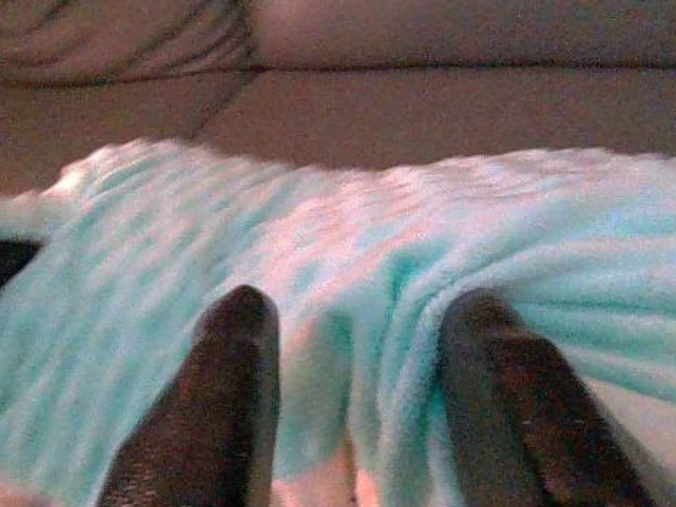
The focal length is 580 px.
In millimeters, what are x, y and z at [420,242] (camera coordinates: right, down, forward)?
(17, -2, 122)

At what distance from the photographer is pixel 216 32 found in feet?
2.005

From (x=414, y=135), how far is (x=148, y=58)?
36.4 cm

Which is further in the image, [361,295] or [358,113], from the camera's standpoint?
[358,113]

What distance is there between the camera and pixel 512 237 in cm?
11.7

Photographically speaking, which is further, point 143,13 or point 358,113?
point 143,13

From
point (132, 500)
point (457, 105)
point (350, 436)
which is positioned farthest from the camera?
point (457, 105)

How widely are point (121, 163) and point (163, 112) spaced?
0.313 meters

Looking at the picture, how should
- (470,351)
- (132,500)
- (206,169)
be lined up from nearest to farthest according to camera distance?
(132,500) → (470,351) → (206,169)

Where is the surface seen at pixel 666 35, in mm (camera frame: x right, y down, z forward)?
(226, -150, 418)

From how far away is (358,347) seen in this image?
4.47 inches

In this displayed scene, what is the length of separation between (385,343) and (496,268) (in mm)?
25

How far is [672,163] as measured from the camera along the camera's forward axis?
14.6 centimetres

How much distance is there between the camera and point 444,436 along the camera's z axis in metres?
0.099

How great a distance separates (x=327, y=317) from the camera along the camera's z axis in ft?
0.385

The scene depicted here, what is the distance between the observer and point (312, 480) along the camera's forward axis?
0.119 m

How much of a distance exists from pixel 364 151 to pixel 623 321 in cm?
33.7

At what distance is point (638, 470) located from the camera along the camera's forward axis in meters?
0.069

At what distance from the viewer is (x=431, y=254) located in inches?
4.71

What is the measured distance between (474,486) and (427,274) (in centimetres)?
4.4

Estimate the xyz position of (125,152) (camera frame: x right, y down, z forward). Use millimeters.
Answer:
(-104, -49, 280)
